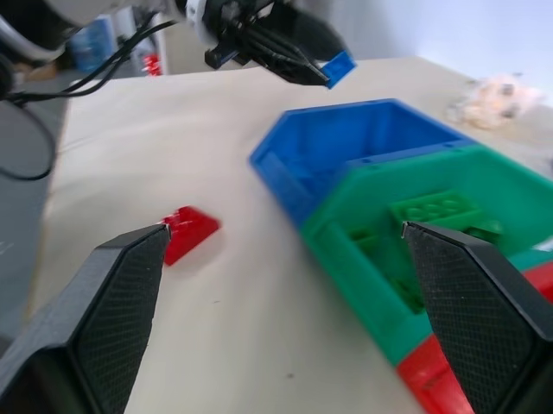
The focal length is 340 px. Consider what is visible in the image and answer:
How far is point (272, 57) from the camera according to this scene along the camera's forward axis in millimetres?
257

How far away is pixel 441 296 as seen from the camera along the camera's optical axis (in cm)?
8.2

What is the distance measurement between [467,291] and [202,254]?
0.23 metres

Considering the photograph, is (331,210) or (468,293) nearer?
(468,293)

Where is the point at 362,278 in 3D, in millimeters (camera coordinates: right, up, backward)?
(57, -45, -217)

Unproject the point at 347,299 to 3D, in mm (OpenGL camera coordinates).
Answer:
(48, -59, -218)

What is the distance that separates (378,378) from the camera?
203mm

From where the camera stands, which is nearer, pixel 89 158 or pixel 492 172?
pixel 492 172

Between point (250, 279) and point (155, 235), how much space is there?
0.18 metres

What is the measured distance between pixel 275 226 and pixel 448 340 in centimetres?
23.5

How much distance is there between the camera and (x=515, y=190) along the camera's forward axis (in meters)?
0.27

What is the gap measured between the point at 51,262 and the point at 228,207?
0.15 m

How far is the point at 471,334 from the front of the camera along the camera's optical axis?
7.0 cm

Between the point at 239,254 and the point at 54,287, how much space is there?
0.455ft

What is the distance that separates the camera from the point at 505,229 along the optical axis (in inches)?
10.55

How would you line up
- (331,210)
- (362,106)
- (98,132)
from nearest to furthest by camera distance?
(331,210)
(362,106)
(98,132)

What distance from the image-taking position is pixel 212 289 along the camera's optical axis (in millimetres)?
254

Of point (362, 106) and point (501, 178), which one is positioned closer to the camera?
point (501, 178)

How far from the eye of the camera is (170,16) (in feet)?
0.89

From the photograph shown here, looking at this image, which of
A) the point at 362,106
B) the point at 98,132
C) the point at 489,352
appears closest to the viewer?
the point at 489,352

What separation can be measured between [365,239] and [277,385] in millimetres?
123

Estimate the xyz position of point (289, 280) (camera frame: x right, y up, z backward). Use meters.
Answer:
(0.013, -0.056, -0.260)

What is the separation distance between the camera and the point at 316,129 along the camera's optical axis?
1.142ft
